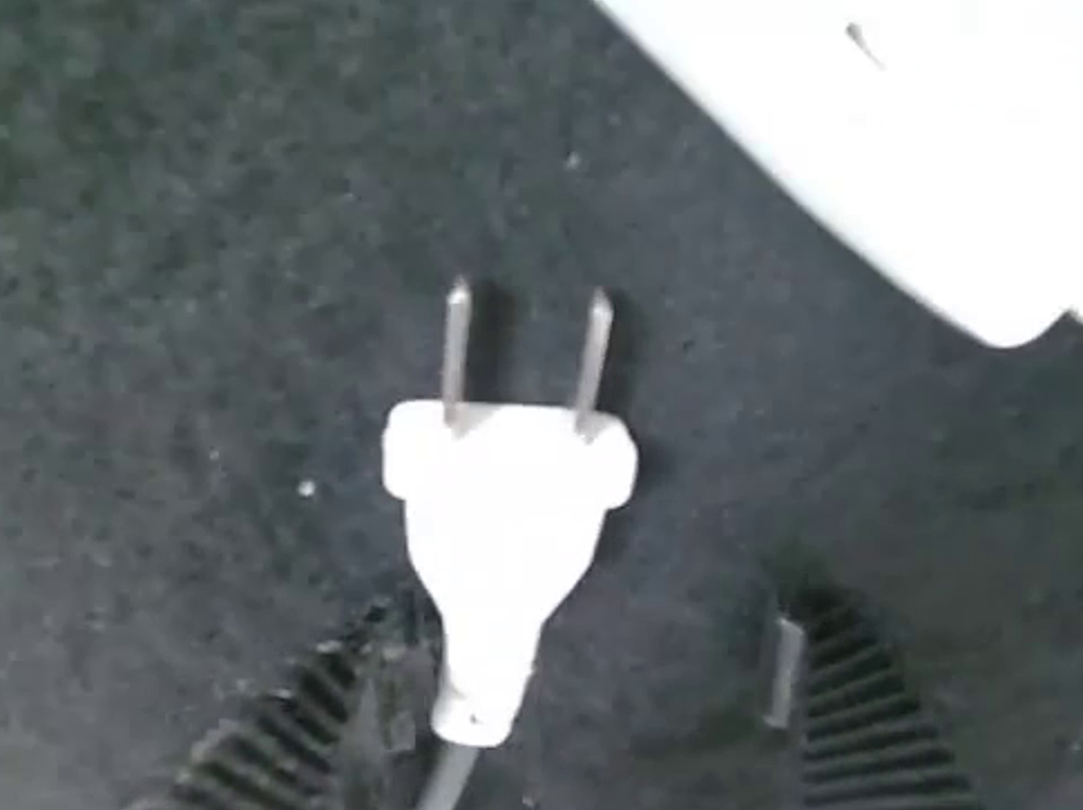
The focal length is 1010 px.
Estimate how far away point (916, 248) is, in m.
0.082
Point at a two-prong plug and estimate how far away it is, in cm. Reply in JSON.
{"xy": [505, 512], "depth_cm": 10.2}
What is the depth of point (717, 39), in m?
0.075
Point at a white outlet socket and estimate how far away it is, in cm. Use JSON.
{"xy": [925, 121], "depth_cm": 7.6}
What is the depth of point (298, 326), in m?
0.100
